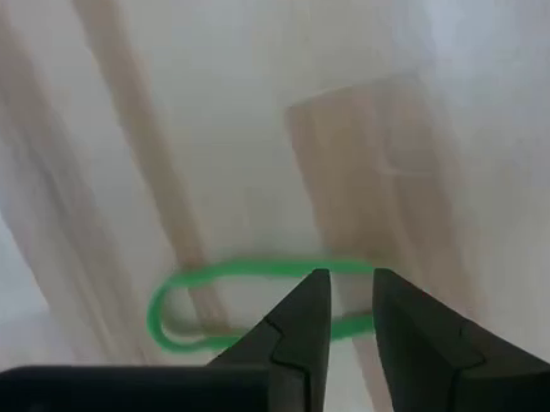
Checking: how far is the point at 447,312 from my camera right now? 0.075 meters
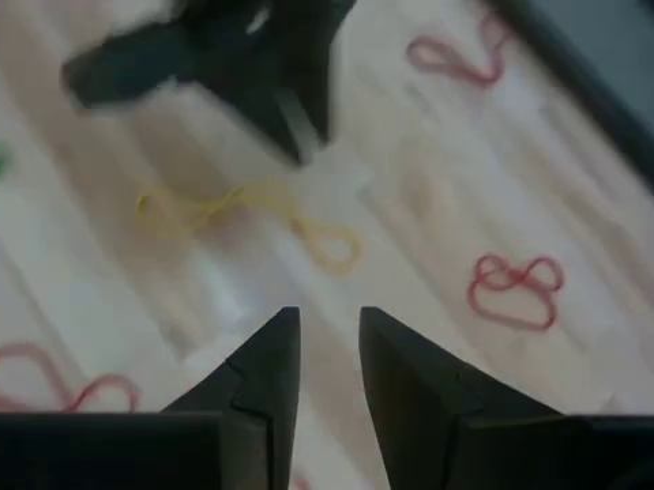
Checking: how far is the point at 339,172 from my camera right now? 0.309 meters
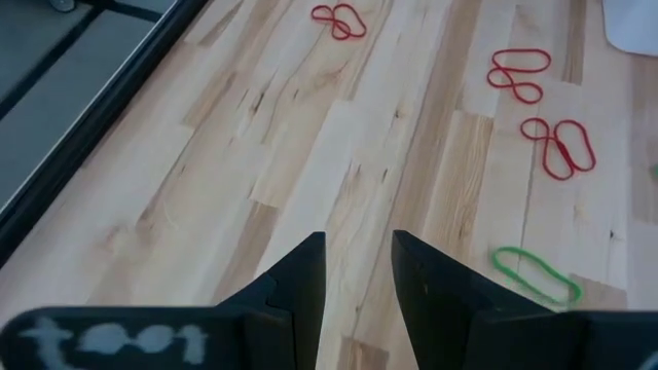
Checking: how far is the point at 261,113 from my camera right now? 0.378 meters
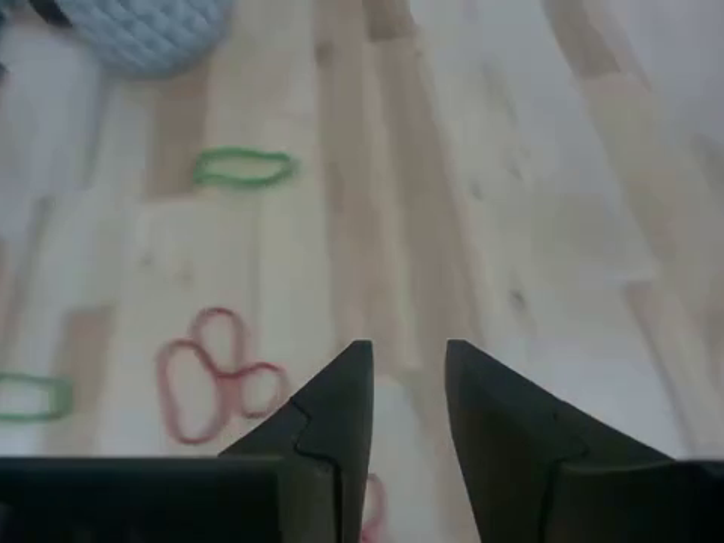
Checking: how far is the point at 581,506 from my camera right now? 0.053 meters
